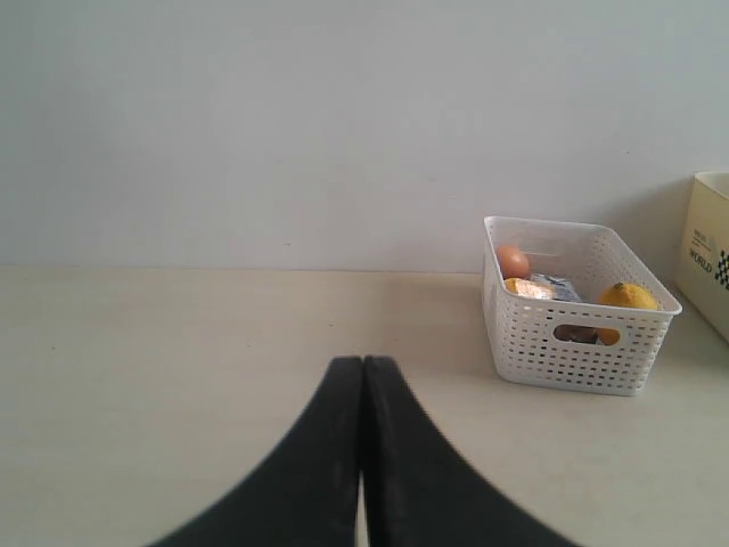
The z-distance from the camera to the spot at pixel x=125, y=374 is 49 cm.
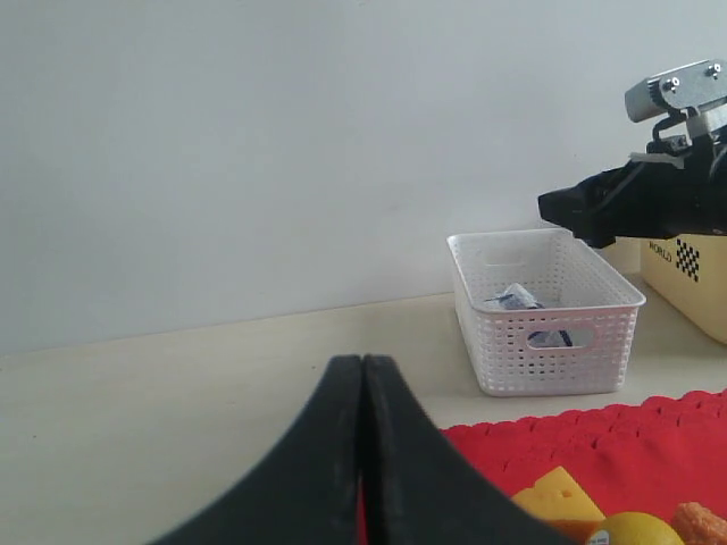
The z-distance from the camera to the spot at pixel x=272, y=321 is 70 cm.
